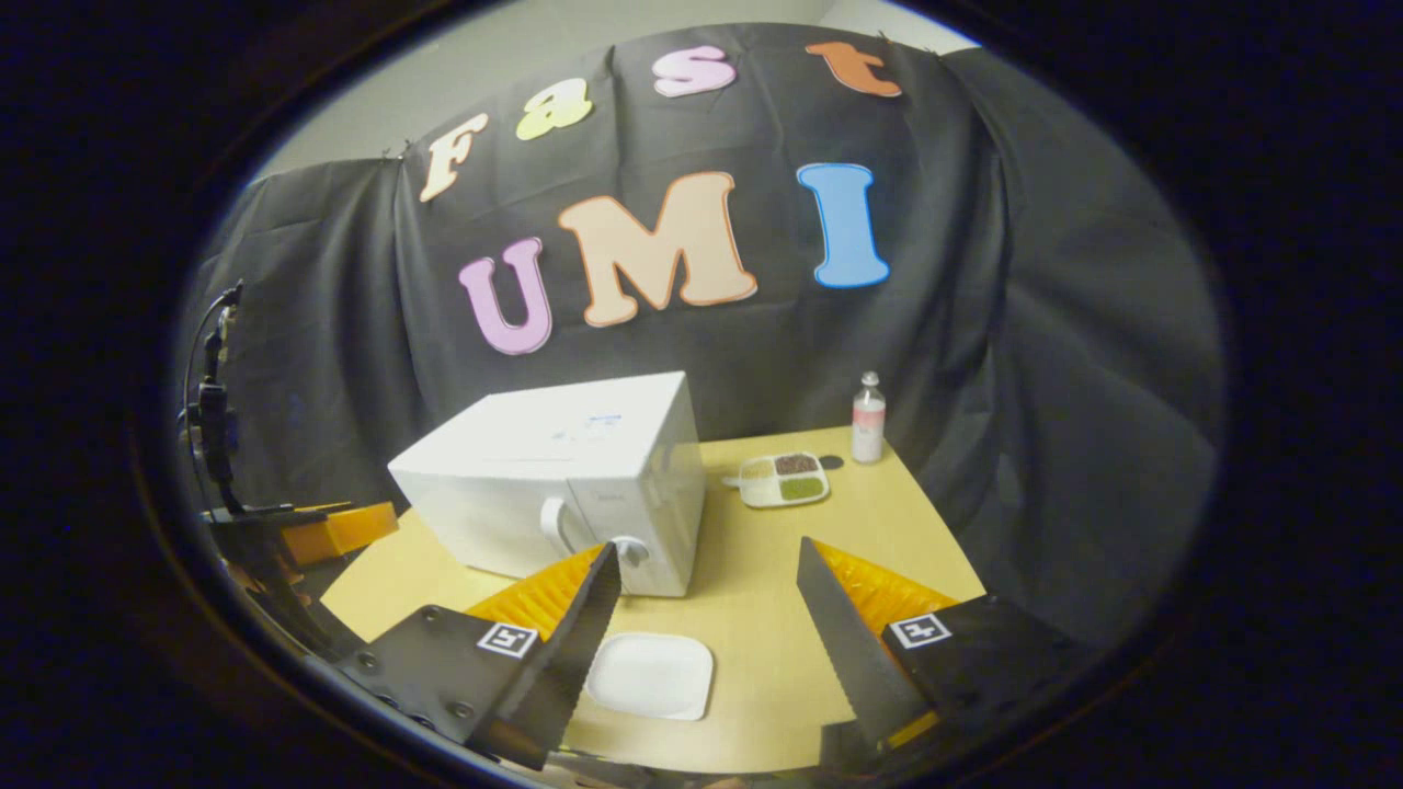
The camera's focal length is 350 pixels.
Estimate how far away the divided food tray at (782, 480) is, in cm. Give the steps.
Real size ≈ 17.2 cm
Edges: (734, 486), (827, 476)
Size in the image = √((827 - 734)² + (486 - 476)²) = 94 px
Distance = focal length · real size / size in the image = 350 · 17.2 / 94 = 64.0 cm
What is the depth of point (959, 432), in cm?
70.0
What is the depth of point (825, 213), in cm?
55.3
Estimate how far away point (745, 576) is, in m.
0.429
